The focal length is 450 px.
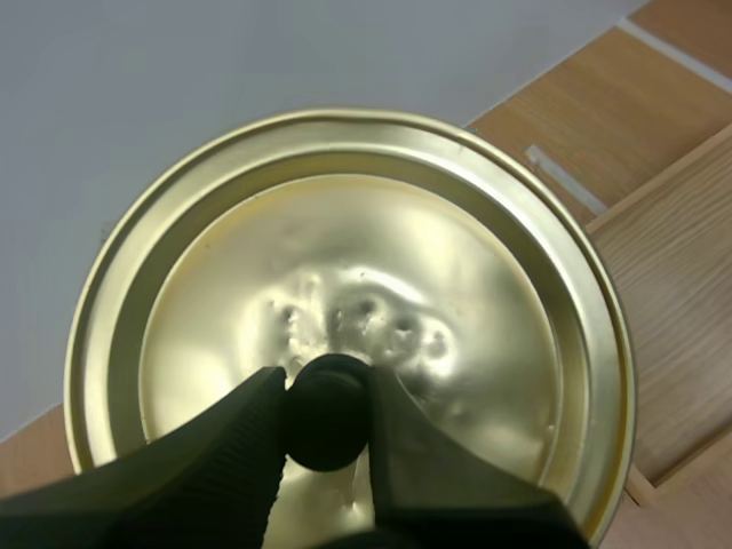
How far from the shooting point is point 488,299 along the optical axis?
14.1 cm

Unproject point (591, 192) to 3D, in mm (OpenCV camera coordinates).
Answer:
(180, -67, 366)

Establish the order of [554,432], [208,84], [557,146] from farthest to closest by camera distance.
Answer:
1. [557,146]
2. [208,84]
3. [554,432]

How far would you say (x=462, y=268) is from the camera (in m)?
0.142

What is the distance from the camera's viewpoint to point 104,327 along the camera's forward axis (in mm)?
140

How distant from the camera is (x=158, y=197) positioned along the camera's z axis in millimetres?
140

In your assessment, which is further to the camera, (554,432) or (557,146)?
(557,146)

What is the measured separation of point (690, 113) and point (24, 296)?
1.725 feet

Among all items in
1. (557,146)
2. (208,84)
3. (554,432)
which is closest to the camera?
(554,432)

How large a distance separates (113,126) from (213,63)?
63 mm

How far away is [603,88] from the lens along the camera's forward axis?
405 mm

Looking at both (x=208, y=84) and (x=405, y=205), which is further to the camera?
(x=208, y=84)

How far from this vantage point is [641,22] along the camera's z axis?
0.425 m

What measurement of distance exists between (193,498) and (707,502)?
0.323 meters

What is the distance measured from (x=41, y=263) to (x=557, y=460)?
0.302m

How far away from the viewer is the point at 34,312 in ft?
0.977

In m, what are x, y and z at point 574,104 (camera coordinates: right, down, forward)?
(0.184, -0.155, 0.405)

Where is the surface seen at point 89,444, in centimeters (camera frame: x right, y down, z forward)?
(-8.9, 5.3, 13.7)

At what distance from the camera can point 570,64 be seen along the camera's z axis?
424 millimetres

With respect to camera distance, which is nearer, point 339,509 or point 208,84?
point 339,509

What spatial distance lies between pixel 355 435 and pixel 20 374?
0.346 metres

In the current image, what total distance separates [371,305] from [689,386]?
26.0cm

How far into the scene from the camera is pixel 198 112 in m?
0.257
